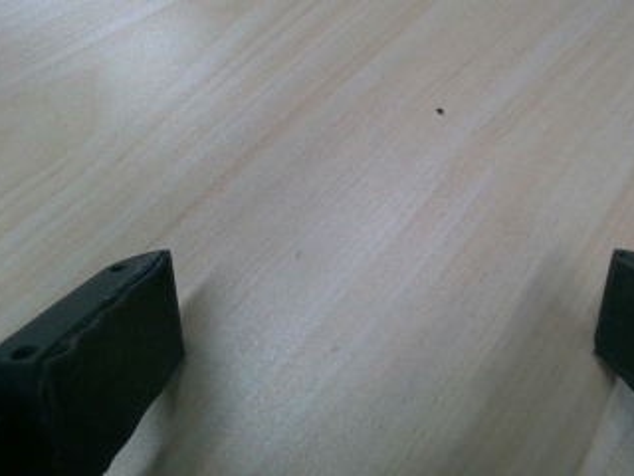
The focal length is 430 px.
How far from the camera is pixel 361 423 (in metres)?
0.090

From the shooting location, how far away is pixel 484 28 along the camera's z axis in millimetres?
143

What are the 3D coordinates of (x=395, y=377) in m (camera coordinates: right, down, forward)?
(0.017, 0.031, 0.094)

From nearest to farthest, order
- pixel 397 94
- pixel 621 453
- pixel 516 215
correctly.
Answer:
1. pixel 621 453
2. pixel 516 215
3. pixel 397 94

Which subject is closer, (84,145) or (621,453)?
(621,453)

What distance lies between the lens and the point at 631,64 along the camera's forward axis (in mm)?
133

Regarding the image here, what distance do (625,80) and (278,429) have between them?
0.145 meters

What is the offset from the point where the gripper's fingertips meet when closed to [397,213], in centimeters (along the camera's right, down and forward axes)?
(0.4, -1.4, 0.0)

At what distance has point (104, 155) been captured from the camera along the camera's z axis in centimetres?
12.6

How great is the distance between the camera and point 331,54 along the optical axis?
0.141m

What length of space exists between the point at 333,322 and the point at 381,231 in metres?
0.027

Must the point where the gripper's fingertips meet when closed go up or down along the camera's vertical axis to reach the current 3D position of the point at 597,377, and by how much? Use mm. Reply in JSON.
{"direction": "down", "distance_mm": 24}

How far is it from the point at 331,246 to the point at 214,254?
0.097 feet

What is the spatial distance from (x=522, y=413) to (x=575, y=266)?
0.040 meters

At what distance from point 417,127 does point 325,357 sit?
0.071 metres

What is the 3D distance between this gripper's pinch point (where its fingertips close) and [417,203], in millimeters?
20

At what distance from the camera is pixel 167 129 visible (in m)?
0.129

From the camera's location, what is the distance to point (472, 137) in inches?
4.83

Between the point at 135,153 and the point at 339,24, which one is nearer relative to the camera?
the point at 135,153

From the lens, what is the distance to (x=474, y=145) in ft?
0.398

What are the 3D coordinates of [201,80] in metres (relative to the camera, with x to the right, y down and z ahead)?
(-0.036, -0.050, 0.138)

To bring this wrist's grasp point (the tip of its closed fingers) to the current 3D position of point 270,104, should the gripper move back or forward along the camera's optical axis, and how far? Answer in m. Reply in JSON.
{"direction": "forward", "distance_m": 0.019}

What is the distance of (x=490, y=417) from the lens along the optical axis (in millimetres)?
89

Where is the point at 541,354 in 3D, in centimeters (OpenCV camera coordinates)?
(5.1, 2.6, 9.4)

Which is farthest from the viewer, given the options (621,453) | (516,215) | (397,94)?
(397,94)

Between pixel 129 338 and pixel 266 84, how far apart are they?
9.2 centimetres

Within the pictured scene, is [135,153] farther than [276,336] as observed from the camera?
Yes
